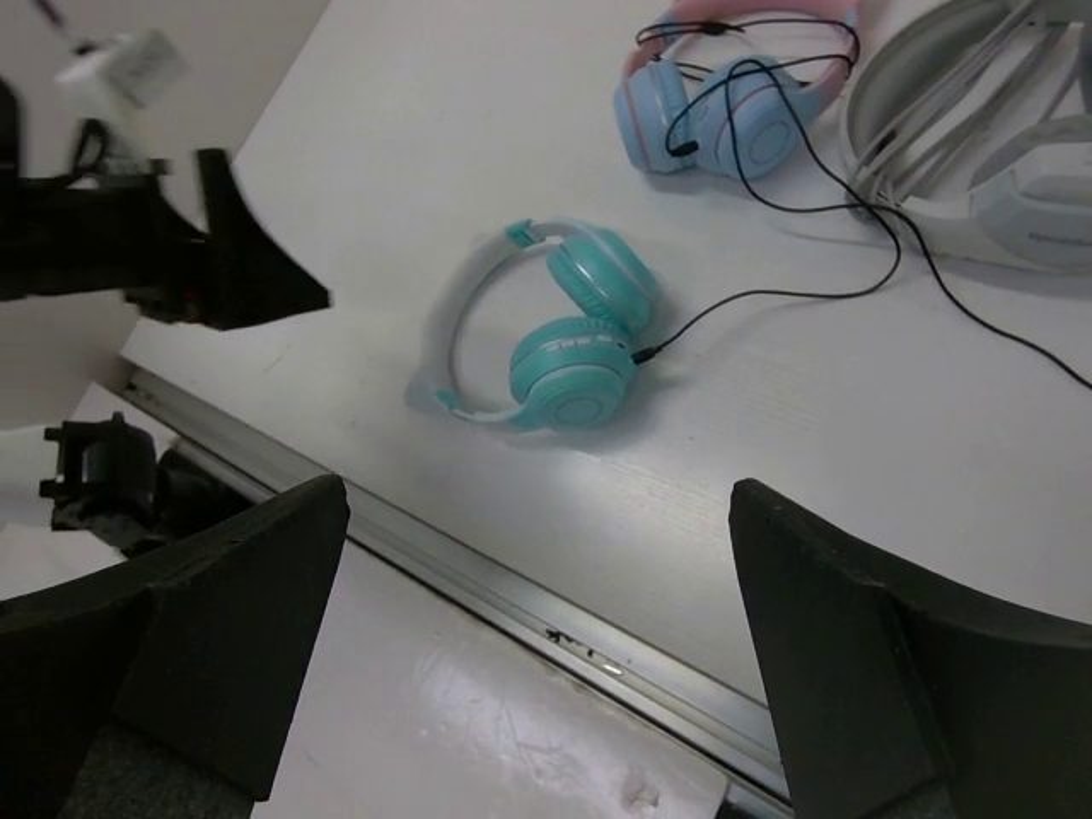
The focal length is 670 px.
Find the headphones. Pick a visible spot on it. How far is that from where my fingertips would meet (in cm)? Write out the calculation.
Where the fingertips would meet: at (534, 490), depth: about 14.9 cm
Headphones: at (654, 110), depth: about 48.4 cm
Ahead = object depth - fingertip depth = 48.4 - 14.9 = 33.5 cm
Right of the fingertips: about 7.3 cm
Down from the fingertips: about -23.3 cm
Straight-line distance = sqrt(ahead^2 + right^2 + down^2) = sqrt(33.5^2 + 7.3^2 + (-23.3)^2) = 41.5 cm
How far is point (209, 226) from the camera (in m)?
0.368
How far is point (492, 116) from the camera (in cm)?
66.2
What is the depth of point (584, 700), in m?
0.427
